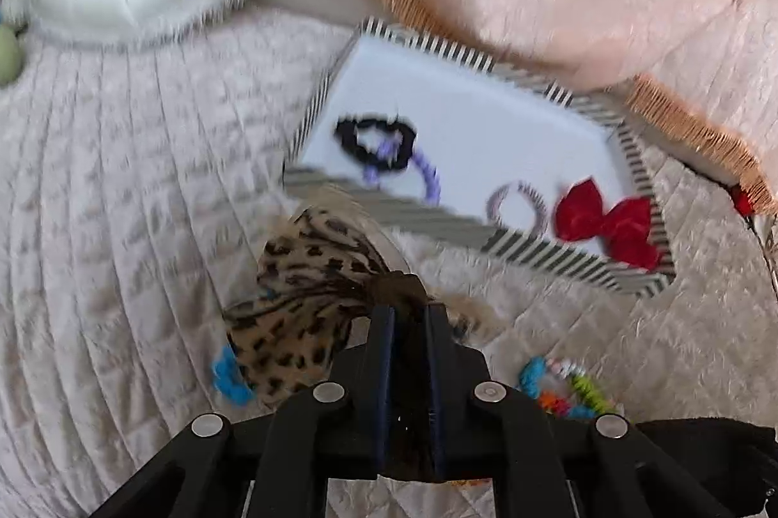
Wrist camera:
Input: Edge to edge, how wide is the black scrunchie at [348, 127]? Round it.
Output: 6 centimetres
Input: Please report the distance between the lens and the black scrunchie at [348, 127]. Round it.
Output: 30 centimetres
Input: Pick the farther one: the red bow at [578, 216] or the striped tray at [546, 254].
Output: The red bow
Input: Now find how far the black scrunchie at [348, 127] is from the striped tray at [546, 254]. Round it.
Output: 18 centimetres
